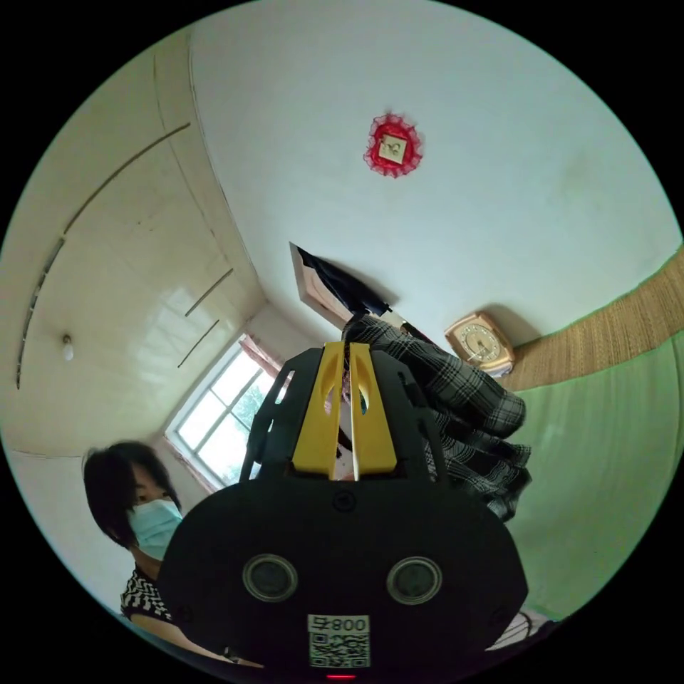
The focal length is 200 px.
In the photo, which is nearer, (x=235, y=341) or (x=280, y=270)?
(x=280, y=270)

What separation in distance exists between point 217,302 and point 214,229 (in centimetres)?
120.4

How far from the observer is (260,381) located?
3.801 meters

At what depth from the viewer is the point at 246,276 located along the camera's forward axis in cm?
278.4

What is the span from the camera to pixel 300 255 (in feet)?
6.063

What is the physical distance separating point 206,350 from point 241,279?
1.548 metres

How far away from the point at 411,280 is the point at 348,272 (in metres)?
0.535

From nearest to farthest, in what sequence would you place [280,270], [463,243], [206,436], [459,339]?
[463,243], [459,339], [280,270], [206,436]

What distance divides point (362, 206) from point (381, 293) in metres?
0.656

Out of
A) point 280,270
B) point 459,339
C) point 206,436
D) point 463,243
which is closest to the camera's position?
point 463,243

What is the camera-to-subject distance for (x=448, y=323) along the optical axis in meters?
1.215

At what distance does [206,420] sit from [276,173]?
447.5 cm

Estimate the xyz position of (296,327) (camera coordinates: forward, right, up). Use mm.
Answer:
(3672, -904, 403)

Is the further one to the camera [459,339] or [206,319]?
[206,319]

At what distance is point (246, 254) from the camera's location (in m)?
2.455

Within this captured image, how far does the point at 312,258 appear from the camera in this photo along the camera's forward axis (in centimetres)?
160.3

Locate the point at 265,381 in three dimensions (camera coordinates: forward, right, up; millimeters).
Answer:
(3810, -1599, -654)

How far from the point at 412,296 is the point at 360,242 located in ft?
1.581

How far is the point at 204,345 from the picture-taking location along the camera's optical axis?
306.2 centimetres

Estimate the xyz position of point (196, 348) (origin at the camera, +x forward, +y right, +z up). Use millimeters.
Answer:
(2910, -2572, 15)

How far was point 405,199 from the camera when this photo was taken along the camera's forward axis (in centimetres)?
73.0

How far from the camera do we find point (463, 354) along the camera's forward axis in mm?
1226

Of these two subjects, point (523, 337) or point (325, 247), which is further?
point (325, 247)
